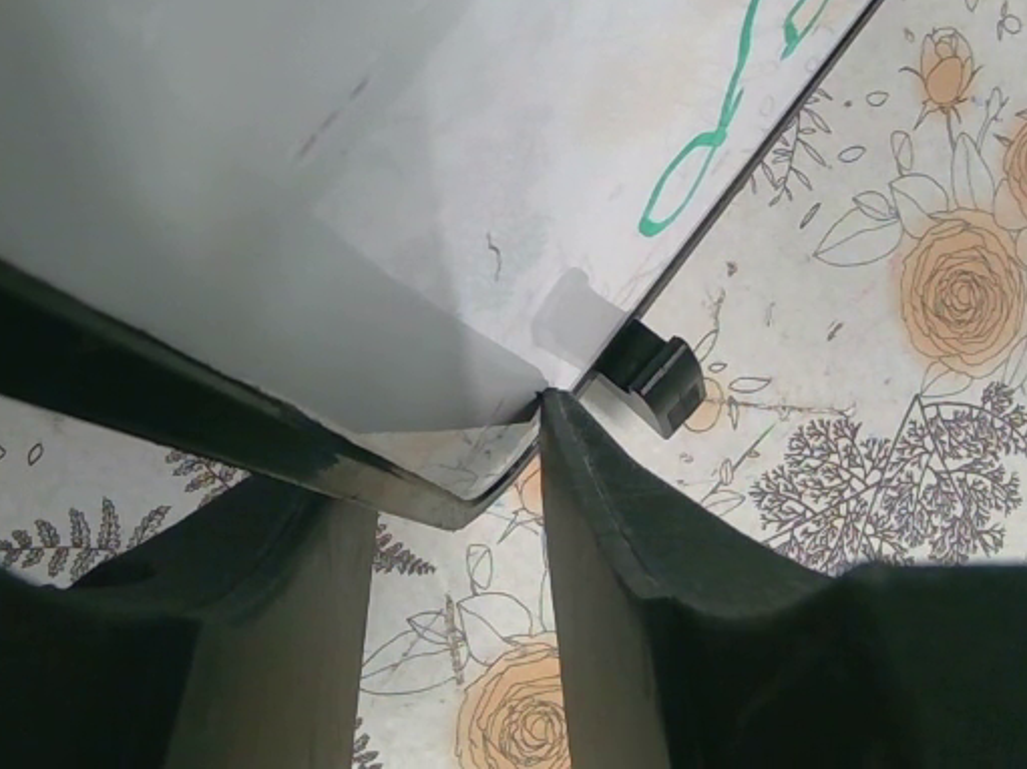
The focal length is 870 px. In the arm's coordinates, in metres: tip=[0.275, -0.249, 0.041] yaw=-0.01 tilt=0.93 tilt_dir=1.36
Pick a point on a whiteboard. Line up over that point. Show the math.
Whiteboard: at (332, 75)
Going straight down, the gripper lands at: (463, 404)
Gap right in the picture ~ -0.031 m
Gap up in the picture ~ 0.029 m
Picture right, in the arm's axes = (cos(yaw), sin(yaw)) = (cos(-0.01), sin(-0.01)) = (1.000, -0.010)
Picture up, in the arm's axes = (-sin(yaw), cos(yaw)) = (0.010, 1.000)
Move = gap right * picture right + gap up * picture up = -0.031 * (1.000, -0.010) + 0.029 * (0.010, 1.000) = (-0.031, 0.029) m
New position = tip + move = (0.275, -0.249) + (-0.031, 0.029) = (0.244, -0.220) m
Distance to move = sqrt((-0.031)**2 + 0.029**2) = 0.042 m
Lined up before the move (within 0.02 m)? 0.042 >= 0.02, so no
